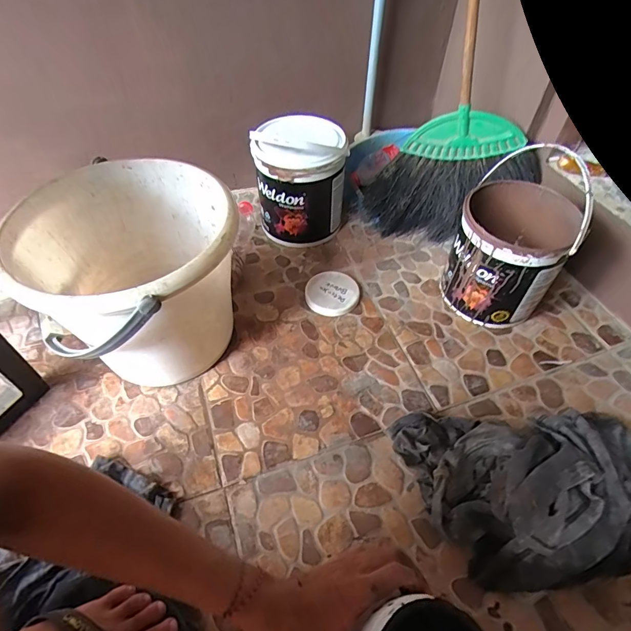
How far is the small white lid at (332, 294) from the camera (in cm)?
75.2
